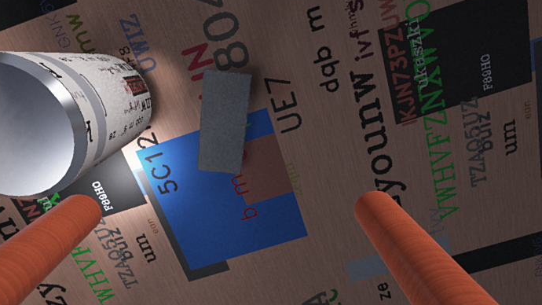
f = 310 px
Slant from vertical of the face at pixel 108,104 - 0°
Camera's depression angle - 73°
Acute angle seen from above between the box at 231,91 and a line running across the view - 83°
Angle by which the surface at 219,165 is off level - 0°
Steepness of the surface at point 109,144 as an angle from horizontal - 90°
